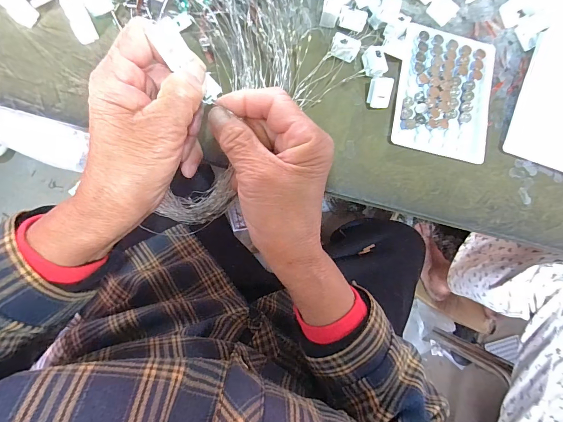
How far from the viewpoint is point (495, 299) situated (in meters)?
0.62

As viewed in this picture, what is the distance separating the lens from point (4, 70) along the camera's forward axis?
272 millimetres

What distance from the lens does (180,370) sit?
0.21 metres

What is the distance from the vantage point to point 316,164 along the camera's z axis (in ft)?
0.67

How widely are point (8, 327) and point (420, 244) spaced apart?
0.57 m

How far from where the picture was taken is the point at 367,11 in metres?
0.32

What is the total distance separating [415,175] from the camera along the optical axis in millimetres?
315

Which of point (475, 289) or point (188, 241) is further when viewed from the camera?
point (475, 289)

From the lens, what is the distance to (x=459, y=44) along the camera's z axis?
33.0 centimetres

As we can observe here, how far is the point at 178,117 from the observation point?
19.4cm

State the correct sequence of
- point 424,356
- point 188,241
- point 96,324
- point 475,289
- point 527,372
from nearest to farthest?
point 96,324 → point 188,241 → point 527,372 → point 475,289 → point 424,356

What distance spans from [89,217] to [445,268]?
847 mm

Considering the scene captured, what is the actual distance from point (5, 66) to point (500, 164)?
0.47 metres

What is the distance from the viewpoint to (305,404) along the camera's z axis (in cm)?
23.1

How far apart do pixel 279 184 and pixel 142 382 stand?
14.5 centimetres

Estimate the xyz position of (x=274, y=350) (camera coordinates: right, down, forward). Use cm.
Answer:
(-0.7, 13.2, 30.2)

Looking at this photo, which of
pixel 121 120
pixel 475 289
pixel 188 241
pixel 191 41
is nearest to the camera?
pixel 121 120

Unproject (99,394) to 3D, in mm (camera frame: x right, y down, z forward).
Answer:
(-101, 101, 177)

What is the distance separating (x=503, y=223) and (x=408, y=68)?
0.18 meters

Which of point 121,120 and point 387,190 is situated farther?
point 387,190

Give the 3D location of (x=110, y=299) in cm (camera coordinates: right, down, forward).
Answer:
(-19.8, 10.3, 37.0)

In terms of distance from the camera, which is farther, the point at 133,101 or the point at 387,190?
the point at 387,190

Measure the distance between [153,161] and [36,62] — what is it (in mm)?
187
